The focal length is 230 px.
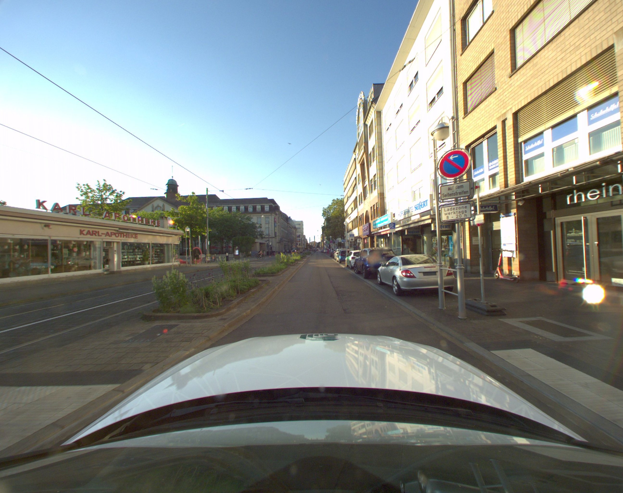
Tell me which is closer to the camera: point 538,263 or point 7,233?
point 538,263

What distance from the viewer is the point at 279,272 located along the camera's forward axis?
15566mm

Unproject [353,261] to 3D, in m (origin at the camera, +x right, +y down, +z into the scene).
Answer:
(2.93, 1.23, 18.18)

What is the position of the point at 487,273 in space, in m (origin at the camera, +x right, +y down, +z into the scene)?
(8.25, 1.34, 11.20)

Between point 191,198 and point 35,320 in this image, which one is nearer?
point 35,320

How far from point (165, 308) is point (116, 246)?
17.9 m

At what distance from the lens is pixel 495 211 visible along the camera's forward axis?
372 inches

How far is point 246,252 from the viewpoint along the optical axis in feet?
185

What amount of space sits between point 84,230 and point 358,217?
105ft

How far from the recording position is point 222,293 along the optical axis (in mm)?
6941

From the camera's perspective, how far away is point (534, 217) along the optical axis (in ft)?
28.7

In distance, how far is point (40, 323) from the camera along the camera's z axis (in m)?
5.46

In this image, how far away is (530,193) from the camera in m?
8.38

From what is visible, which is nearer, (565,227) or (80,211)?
(565,227)

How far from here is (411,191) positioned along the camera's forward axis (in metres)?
18.4

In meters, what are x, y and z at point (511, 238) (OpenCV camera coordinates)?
(7.51, -0.24, 8.95)

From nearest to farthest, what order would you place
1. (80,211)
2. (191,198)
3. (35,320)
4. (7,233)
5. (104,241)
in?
(35,320) → (7,233) → (80,211) → (104,241) → (191,198)

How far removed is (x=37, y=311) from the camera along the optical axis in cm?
671

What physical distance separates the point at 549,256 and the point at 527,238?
0.95 meters

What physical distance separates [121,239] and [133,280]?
20.5 feet

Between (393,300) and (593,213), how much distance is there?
257 inches

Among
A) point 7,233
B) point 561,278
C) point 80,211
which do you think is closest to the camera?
point 561,278

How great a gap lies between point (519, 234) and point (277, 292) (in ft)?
30.6
